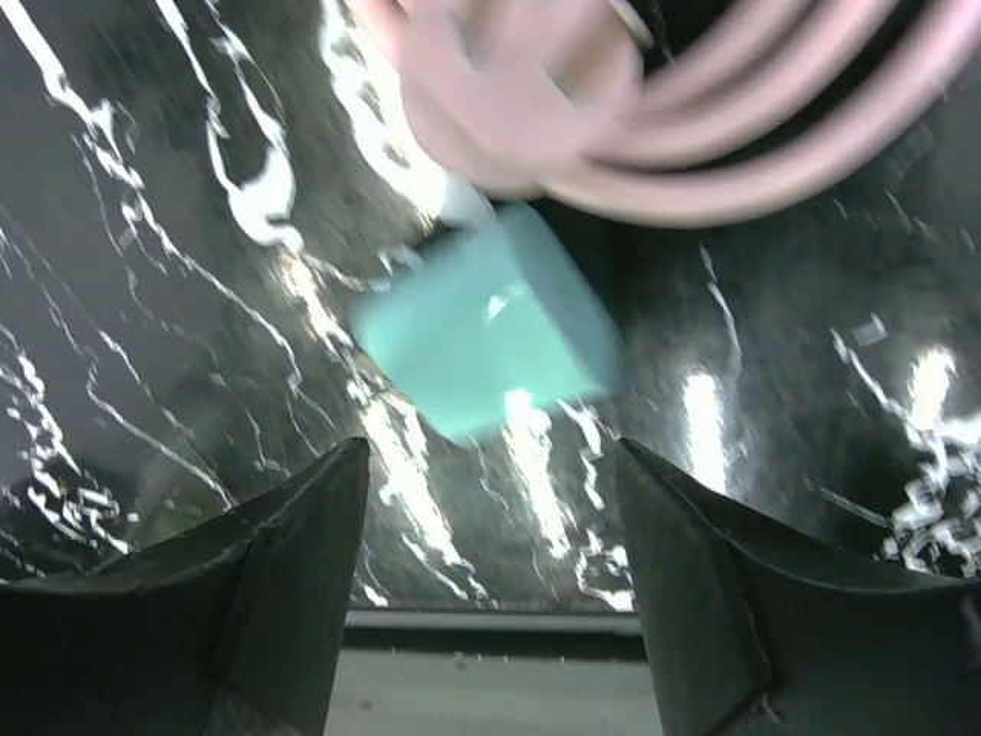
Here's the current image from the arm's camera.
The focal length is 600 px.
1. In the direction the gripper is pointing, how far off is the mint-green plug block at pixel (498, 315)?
0.5 cm in the pointing direction.
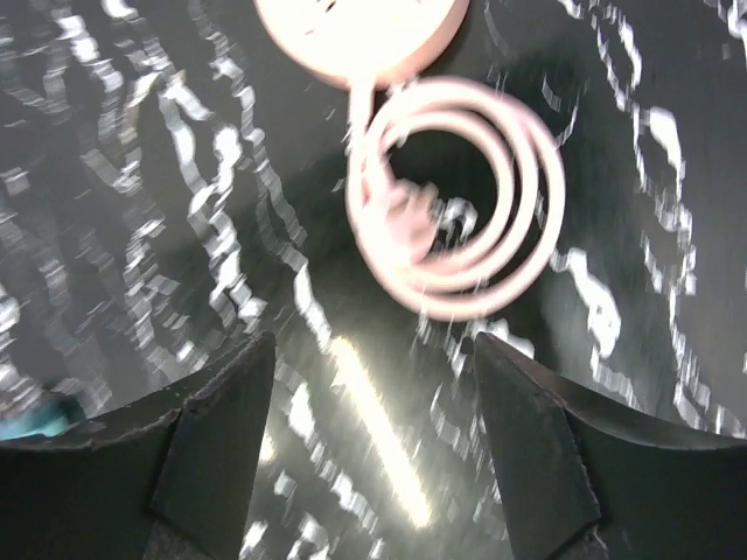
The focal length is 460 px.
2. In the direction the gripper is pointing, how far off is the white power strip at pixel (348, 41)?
14.0 cm in the pointing direction.
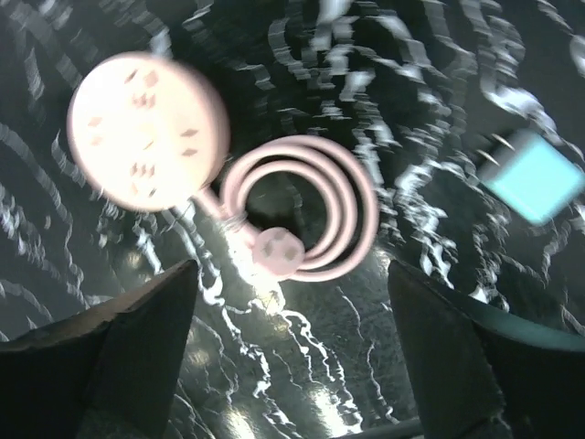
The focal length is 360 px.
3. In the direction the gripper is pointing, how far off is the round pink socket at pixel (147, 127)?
11.9 cm in the pointing direction.
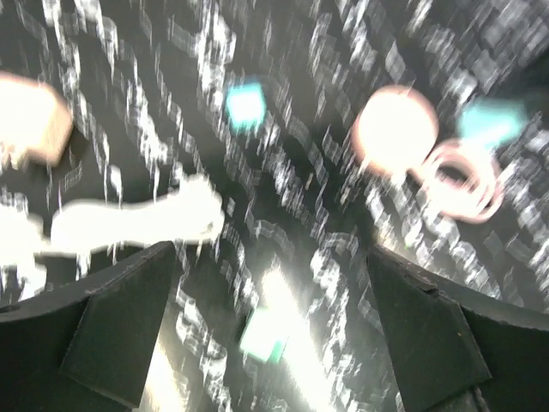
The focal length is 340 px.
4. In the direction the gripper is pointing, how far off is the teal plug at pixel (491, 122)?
17.3 cm in the pointing direction.
